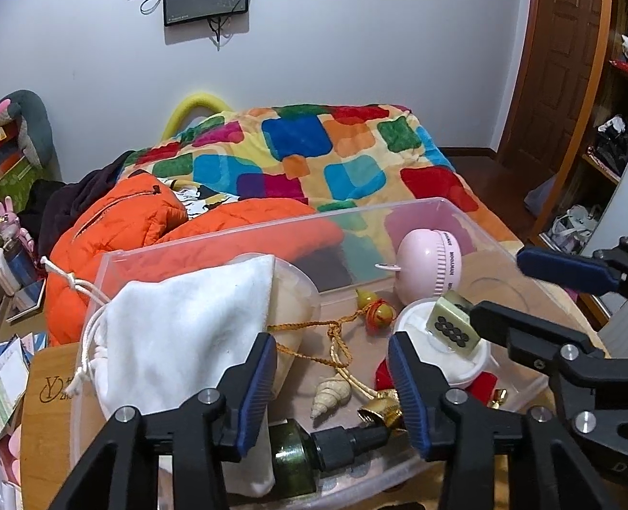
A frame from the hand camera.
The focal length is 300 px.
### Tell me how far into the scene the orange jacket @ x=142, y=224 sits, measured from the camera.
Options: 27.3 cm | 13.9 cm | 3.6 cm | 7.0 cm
27.3 cm

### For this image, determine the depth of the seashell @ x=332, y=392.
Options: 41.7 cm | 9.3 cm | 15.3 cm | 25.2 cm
15.3 cm

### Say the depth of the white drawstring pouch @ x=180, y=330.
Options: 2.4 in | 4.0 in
4.0 in

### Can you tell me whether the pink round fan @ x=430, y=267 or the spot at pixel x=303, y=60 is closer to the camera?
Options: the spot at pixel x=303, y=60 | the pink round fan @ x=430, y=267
the pink round fan @ x=430, y=267

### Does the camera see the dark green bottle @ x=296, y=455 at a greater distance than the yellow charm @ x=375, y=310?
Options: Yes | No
No

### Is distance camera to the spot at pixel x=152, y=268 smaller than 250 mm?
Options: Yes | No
Yes

